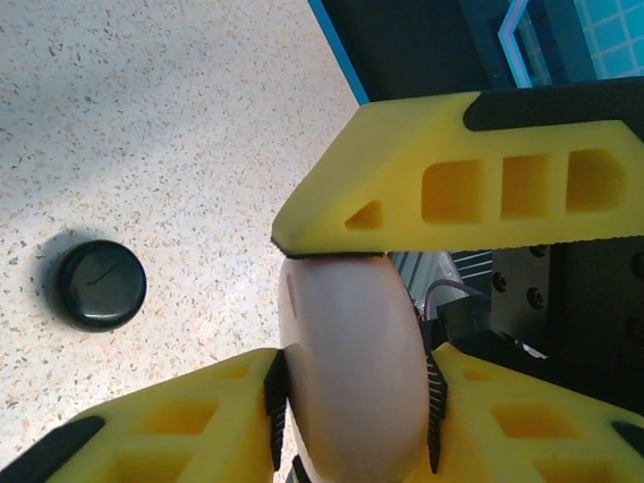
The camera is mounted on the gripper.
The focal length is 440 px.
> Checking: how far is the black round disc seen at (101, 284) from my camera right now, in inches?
About 9.0 inches.
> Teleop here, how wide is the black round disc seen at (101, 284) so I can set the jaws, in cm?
About 4.4 centimetres.
